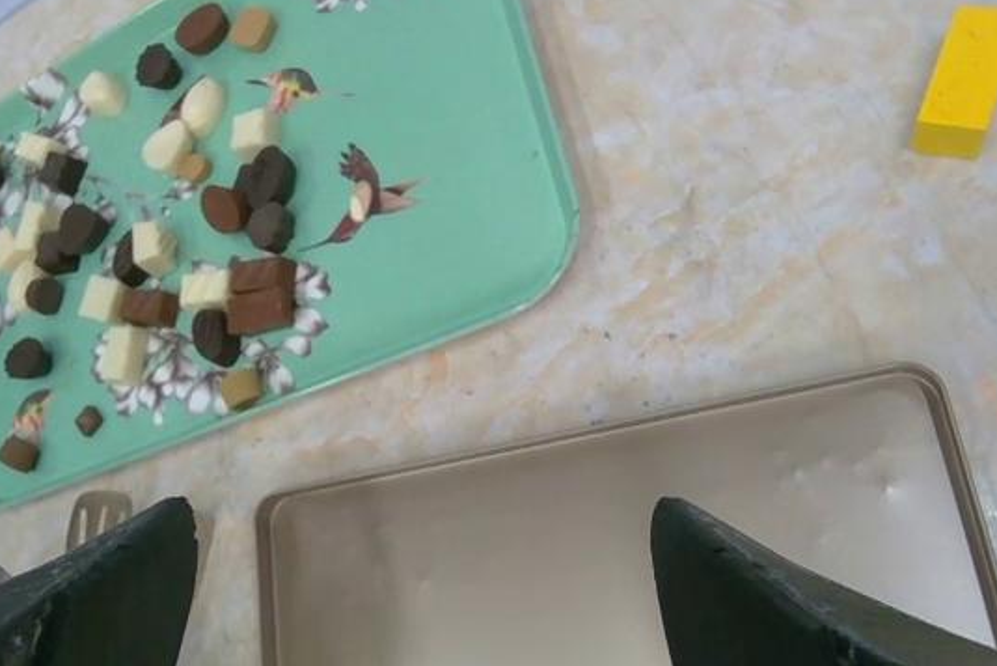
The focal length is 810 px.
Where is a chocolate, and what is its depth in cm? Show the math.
Location: (217, 346)
Endpoints: (201, 313), (229, 365)
Apparent size = √((229 - 201)² + (365 - 313)²) = 59 px
Real size ≈ 3.5 cm
Depth = focal length · real size / apparent size = 810 · 3.5 / 59 = 48.1 cm
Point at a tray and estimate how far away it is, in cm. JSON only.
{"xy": [420, 64], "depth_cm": 44.9}
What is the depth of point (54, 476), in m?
0.507
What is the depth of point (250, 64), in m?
0.505
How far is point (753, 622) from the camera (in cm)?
10.2
